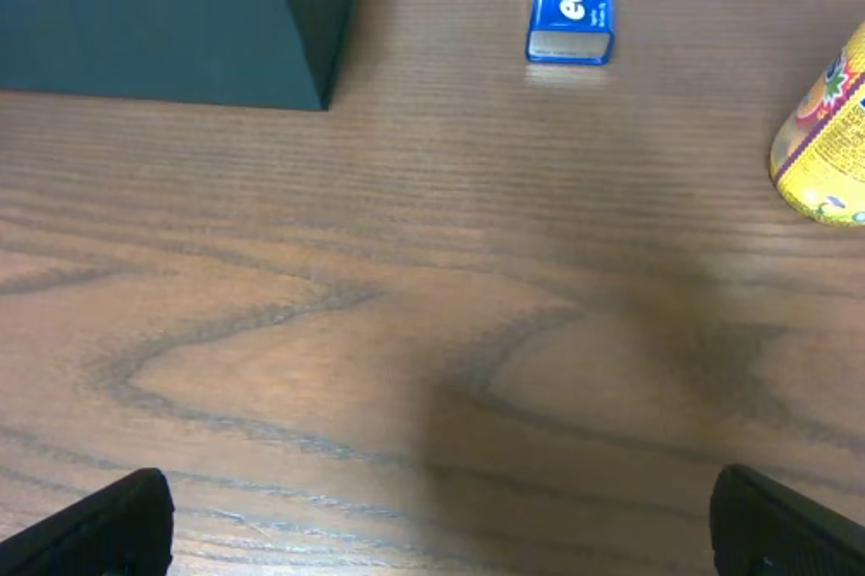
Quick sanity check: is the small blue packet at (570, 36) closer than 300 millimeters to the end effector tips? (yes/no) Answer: yes
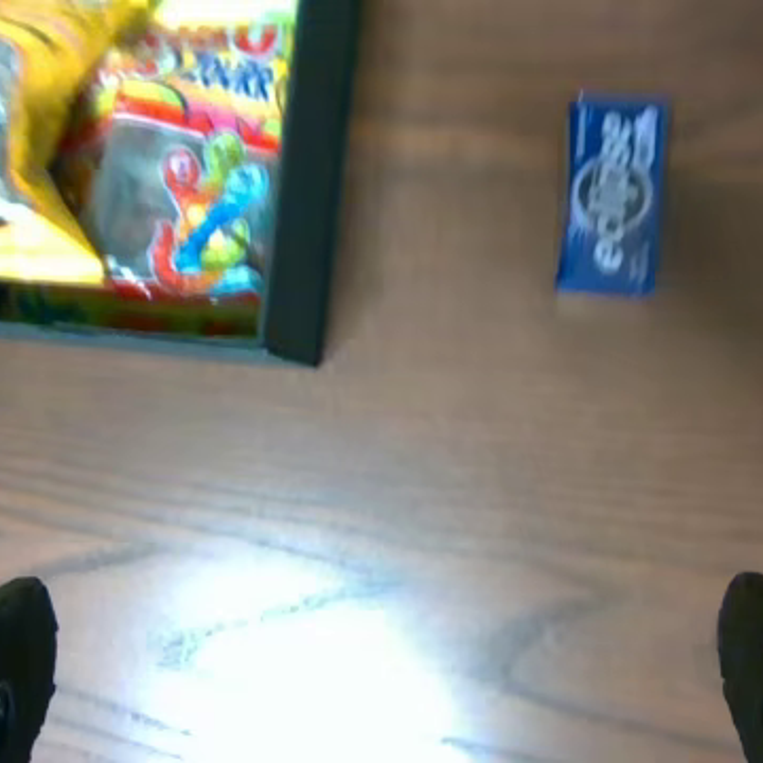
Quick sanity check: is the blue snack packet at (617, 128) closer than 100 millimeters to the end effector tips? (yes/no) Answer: no
